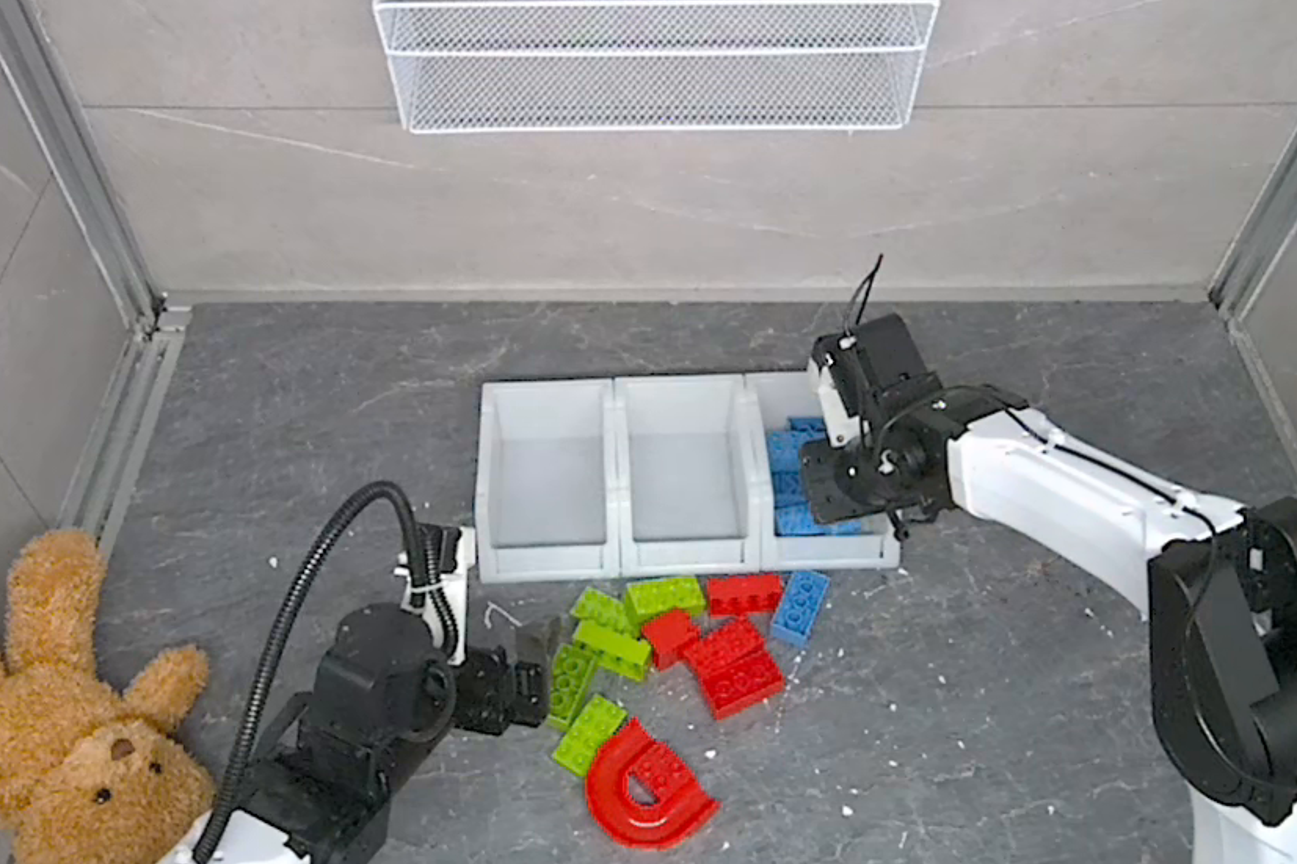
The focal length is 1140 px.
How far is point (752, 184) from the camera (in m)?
1.166
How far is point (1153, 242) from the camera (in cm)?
122.4
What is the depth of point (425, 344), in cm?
120.0
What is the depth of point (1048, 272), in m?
1.252
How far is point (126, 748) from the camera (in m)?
0.815
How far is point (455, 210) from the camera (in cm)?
118.5
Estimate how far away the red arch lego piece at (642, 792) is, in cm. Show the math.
Opposite edges: (596, 747), (687, 838)
Real size ≈ 9.7 cm
Size in the image = √((687 - 596)² + (838 - 747)²) = 129 px
Distance = focal length · real size / size in the image = 1140 · 9.7 / 129 = 85.7 cm
